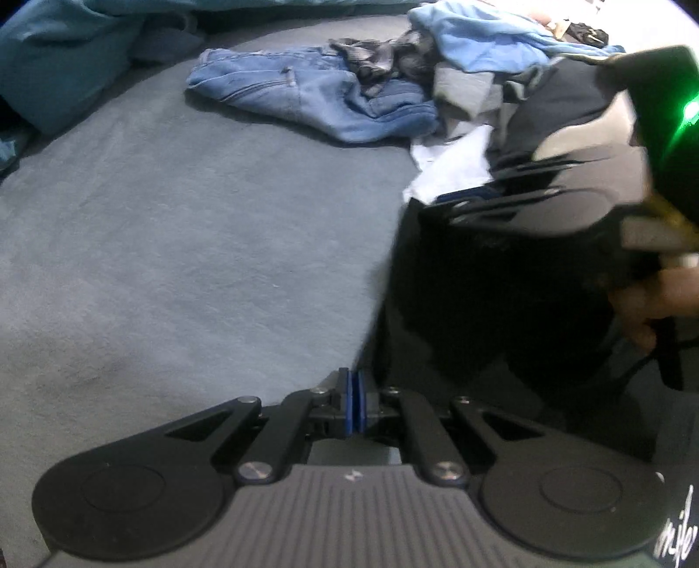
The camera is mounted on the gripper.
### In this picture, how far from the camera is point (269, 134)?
23.9 centimetres

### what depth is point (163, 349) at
13.8 centimetres

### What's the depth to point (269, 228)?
19.0 centimetres

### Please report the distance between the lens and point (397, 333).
17.5 centimetres

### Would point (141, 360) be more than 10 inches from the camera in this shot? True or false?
false

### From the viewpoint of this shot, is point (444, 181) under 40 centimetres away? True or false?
true

